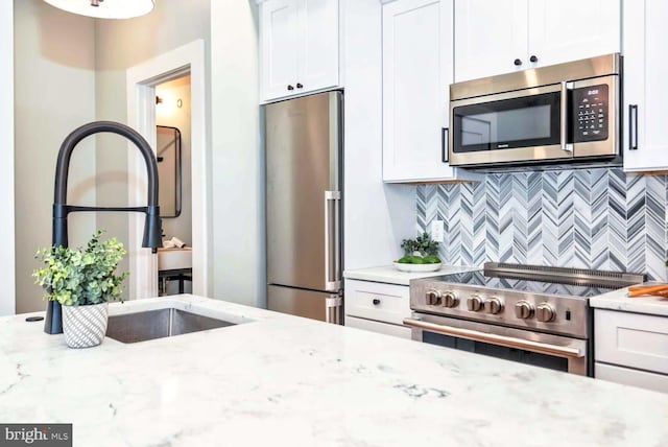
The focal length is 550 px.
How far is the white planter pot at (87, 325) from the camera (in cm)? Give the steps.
Edges: (62, 324), (107, 324)
Physical size: about 10.8 cm
Size in the image = 107 - 62 = 45 px
Distance from the camera = focal length * physical size / size in the image = 550 * 10.8 / 45 = 132.0 cm
